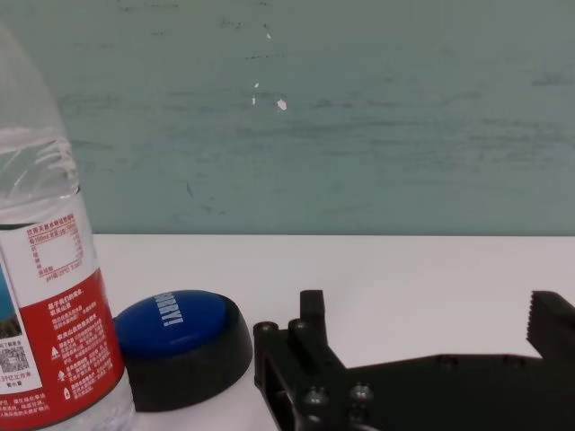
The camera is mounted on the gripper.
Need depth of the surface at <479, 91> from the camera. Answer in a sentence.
The distance from the camera to the surface at <479, 91> is 43.6 cm.
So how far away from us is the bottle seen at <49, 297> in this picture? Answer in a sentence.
The estimated depth of the bottle seen at <49, 297> from the camera is 21.3 cm.
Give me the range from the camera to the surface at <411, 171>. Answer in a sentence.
Along the camera's viewing axis, the surface at <411, 171> is 47.3 cm out.
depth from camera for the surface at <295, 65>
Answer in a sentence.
The distance between the lens and the surface at <295, 65> is 46.7 cm.
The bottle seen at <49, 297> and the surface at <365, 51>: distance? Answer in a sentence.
distance from the bottle seen at <49, 297> to the surface at <365, 51> is roughly 32.7 cm
